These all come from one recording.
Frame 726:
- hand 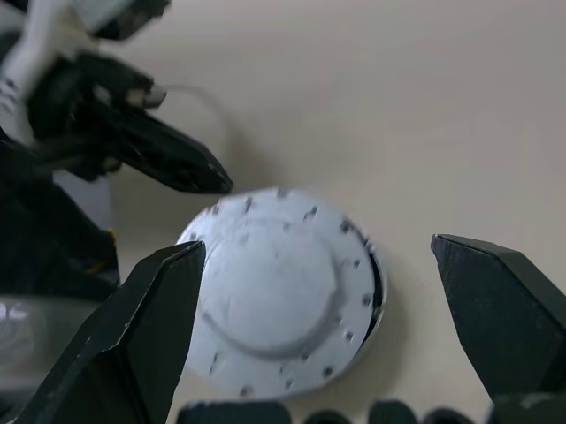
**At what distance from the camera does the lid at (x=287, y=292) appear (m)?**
0.141 m

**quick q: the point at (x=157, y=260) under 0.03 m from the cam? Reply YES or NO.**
NO

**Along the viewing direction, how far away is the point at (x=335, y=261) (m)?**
0.147 m

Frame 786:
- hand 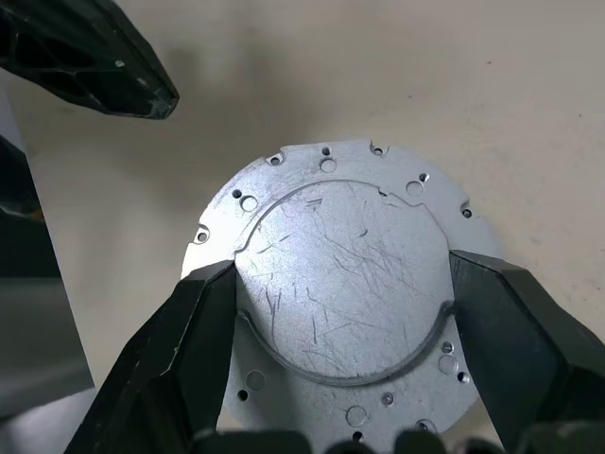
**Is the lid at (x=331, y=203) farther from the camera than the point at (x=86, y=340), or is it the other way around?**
The point at (x=86, y=340)

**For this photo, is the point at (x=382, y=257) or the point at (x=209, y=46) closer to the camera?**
The point at (x=382, y=257)

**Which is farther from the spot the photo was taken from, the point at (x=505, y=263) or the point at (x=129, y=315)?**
The point at (x=129, y=315)

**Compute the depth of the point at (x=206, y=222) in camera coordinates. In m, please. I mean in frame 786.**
0.107 m

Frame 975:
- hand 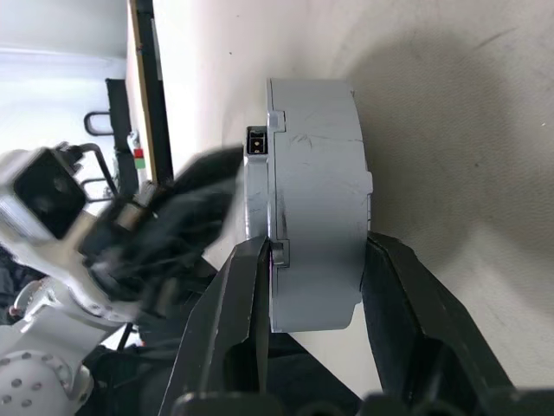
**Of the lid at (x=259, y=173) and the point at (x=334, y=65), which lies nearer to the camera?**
The lid at (x=259, y=173)

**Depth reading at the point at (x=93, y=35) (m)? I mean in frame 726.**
0.179 m

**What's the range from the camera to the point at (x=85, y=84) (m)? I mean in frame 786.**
0.112 m

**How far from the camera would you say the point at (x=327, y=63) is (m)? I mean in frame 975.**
0.154 m

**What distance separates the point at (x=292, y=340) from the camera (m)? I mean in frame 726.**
0.135 m

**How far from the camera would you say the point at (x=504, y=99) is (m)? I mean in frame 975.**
0.087 m

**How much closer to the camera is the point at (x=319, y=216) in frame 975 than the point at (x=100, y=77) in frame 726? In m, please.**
0.089 m

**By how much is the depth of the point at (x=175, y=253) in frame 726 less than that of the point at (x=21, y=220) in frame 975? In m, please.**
0.087 m

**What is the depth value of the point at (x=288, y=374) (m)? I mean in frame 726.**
0.137 m

